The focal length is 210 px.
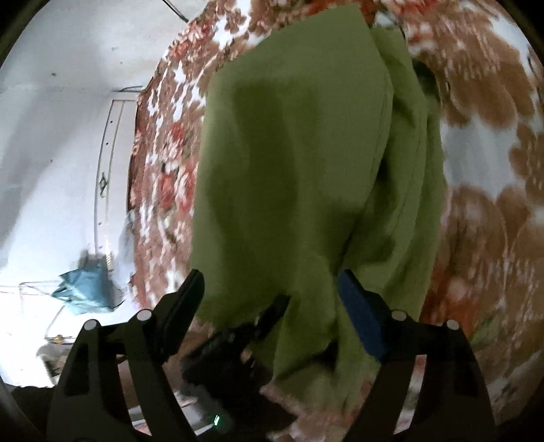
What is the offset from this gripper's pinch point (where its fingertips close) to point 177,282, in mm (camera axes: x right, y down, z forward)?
(-269, 136, 396)

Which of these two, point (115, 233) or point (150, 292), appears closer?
point (150, 292)

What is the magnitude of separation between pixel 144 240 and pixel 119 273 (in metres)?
0.433

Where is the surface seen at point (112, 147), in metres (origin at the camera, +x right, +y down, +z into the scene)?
(-0.975, -0.444, 0.935)

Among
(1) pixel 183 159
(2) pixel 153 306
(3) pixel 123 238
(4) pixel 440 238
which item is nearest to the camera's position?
(4) pixel 440 238

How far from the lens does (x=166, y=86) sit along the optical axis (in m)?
0.656

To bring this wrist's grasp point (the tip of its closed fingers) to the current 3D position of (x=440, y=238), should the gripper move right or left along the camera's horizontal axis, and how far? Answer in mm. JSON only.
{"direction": "right", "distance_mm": 153}

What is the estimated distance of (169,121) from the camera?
24.09 inches

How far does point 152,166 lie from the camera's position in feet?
2.424

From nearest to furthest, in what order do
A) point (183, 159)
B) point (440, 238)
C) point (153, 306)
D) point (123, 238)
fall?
point (440, 238), point (183, 159), point (153, 306), point (123, 238)

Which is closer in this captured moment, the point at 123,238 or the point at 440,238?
the point at 440,238

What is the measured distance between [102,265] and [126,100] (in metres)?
1.045

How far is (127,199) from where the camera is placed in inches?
39.69

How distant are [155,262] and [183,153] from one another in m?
0.429

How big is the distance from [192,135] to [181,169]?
0.094 metres

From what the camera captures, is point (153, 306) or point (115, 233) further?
point (115, 233)

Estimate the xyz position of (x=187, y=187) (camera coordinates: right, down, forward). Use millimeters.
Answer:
(-208, -81, 476)

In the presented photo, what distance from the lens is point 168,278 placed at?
0.574 m

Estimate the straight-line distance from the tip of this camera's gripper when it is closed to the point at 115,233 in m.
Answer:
1.291

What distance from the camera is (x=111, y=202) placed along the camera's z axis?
975 mm

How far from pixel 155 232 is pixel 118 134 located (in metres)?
0.817

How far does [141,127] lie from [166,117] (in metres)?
0.396

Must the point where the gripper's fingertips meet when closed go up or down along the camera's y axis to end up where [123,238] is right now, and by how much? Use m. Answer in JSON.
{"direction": "down", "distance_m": 0.061}

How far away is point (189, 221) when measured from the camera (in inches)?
18.21

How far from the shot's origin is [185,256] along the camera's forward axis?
0.480m

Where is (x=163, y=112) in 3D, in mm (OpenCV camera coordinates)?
(-438, -434, 675)

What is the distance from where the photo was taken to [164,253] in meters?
0.603
